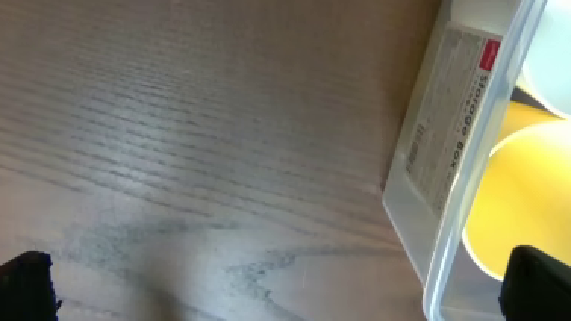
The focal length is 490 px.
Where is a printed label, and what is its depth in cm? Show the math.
Location: (468, 49)
Opposite edges: (422, 194), (474, 31)
Size in the image = sqrt((474 - 422)^2 + (194 - 31)^2) = 171 px
Real size ≈ 8.0 cm
Distance = focal length * real size / size in the image = 490 * 8.0 / 171 = 22.9 cm
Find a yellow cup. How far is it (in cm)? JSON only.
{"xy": [553, 200], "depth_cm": 24.1}
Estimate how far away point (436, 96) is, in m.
0.243
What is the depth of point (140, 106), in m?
0.267
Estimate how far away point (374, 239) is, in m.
0.304
